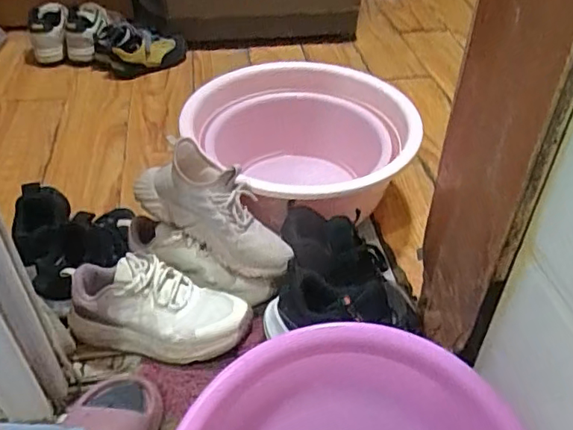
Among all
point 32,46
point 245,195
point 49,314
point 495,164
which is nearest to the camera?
point 495,164

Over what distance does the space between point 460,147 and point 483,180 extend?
0.204 feet

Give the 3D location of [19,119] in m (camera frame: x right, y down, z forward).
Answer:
(-0.588, -0.210, 1.234)

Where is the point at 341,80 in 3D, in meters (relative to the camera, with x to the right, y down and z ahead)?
(0.102, -0.248, 1.036)

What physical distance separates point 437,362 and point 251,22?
118.0cm

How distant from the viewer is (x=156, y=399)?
0.674 m

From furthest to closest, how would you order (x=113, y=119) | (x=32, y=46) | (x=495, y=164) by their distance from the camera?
(x=32, y=46)
(x=113, y=119)
(x=495, y=164)

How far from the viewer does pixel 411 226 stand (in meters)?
0.949

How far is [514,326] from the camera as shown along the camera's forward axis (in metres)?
0.582

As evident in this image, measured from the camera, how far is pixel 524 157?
0.461m

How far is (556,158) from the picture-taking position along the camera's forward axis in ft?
1.529

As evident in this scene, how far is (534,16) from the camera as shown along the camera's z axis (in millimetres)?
438

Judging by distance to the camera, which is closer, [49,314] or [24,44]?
[49,314]

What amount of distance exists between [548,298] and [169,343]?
17.66 inches

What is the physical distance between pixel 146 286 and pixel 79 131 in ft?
1.925

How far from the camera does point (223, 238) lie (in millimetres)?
744

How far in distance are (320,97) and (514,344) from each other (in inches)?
23.58

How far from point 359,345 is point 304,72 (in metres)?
0.638

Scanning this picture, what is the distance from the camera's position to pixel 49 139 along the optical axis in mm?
1158

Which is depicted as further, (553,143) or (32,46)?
(32,46)

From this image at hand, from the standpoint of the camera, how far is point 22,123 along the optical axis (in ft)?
4.032

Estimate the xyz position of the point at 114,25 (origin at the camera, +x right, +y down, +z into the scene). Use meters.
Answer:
(-0.416, -0.459, 1.353)

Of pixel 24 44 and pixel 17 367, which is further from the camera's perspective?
pixel 24 44
